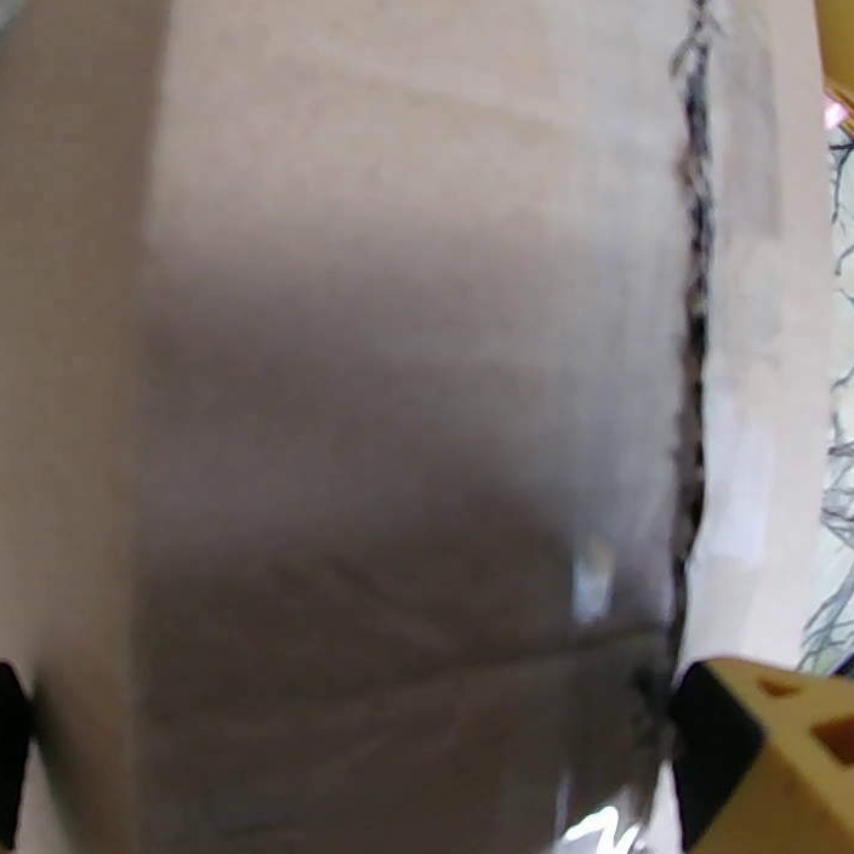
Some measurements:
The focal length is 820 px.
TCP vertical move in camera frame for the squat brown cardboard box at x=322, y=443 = up
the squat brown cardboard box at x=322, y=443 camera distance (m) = 0.07
